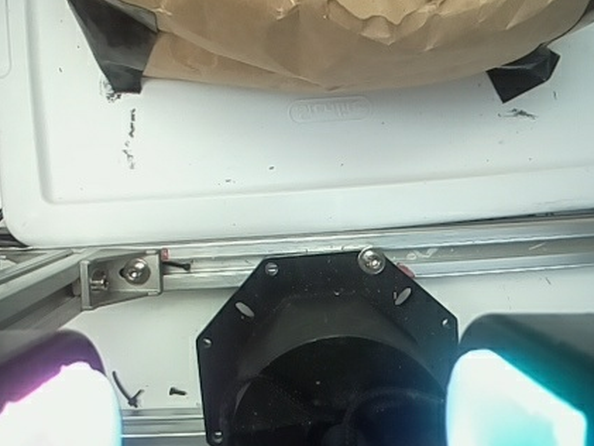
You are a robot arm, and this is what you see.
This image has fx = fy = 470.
Q1. Judging from the image, how far is the surface at [124, 363] from the surface at [134, 408]?
A1. Roughly 2.8 centimeters in a straight line.

Q2. Judging from the image, how far is the surface at [177, 408] from the surface at [165, 91]?
A2. Roughly 19.4 centimeters in a straight line.

Q3. Judging from the image, how far is the surface at [58, 2] from the surface at [133, 377]?
A3. Roughly 23.7 centimeters in a straight line.

Q4. the depth at the surface at [58, 2]?
A4. Approximately 26.7 centimeters.

Q5. Please verify whether the lens is less than 66 centimeters from the surface at [124, 363].
A5. Yep.

Q6. how far away is the surface at [151, 415] from the camera in this shot
A6. The surface at [151, 415] sits about 28.2 centimeters away.

Q7. Say the depth of the surface at [177, 408].
A7. Roughly 28.5 centimeters.

